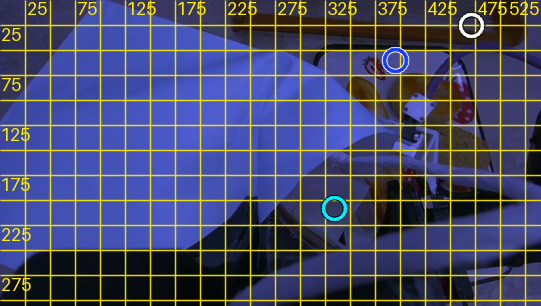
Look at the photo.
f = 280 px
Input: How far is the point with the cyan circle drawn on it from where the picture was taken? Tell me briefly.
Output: It's roughly 24.3 cm from the lens.
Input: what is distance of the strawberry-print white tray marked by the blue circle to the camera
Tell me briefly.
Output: It's about 42.5 cm away.
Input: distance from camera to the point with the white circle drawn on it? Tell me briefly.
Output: Looks like 48.4 cm.
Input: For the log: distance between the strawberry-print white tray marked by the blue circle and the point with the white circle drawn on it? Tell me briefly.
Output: I get 19.2 cm.
